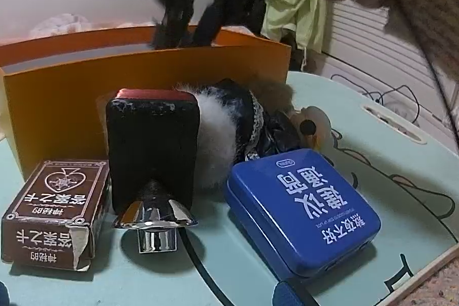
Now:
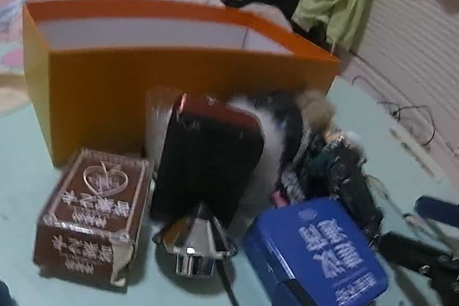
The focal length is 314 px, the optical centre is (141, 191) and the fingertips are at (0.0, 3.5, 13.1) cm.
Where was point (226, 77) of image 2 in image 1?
[172, 76]
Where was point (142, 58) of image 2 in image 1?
[87, 69]
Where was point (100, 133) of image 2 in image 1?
[67, 149]
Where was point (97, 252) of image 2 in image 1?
[57, 240]
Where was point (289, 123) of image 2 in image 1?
[238, 105]
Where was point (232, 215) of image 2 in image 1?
[191, 193]
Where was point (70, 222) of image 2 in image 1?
[30, 216]
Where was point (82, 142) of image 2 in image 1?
[47, 158]
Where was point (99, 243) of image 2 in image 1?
[58, 231]
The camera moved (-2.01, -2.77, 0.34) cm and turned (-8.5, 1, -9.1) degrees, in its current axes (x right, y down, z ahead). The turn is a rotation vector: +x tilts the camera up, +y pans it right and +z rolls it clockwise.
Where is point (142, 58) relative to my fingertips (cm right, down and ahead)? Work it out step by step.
Match in image 1: (87, 69)
Lens distortion: small
Without the rotation = (87, 69) rotated by (8.5, -1, 9.1) degrees = (103, 3)
Disparity in y = 3 − 58 = -55 px
Pixels from centre = 3 − 191 = -188 px
Depth = (focal length × move down − pixels from centre × move ahead) ÷ disparity = (314 × (-2.77) − (-188) × 0.34) ÷ (-55) = (-869.78 − (-63.92)) ÷ (-55) = -805.86 ÷ (-55) = 14.7 cm
Right of the camera ≈ 0.0 cm
Down from the camera ≈ -6.6 cm
Offset = (right, down, depth) − fingertips = (0.0, -6.6, 14.7) − (0.0, 3.5, 13.1) = (0.0, -10.1, 1.6) cm
Between the fingers? no
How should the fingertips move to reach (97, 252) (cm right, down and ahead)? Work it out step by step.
Match in image 1: (57, 240)
Lens distortion: small
Without the rotation = (57, 240) rotated by (8.5, -1, 9.1) degrees = (49, 179)
Disparity in y = 179 − 252 = -73 px
Pixels from centre = 179 − 191 = -12 px
Depth = (focal length × move down − pixels from centre × move ahead) ÷ disparity = (314 × (-2.77) − (-12) × 0.34) ÷ (-73) = (-869.78 − (-4.08)) ÷ (-73) = -865.7 ÷ (-73) = 11.9 cm
Right of the camera = (x − centre x) × depth ÷ focal length = (97 − 141) × 11.9 ÷ 314 = -1.7 cm
Down from the camera = (y − centre y) × depth ÷ focal length = (252 − 191) × 11.9 ÷ 314 = 2.3 cm
Offset = (right, down, depth) − fingertips = (-1.7, 2.3, 11.9) − (0.0, 3.5, 13.1) = (-1.7, -1.2, -1.2) cm
Between the fingers? maybe
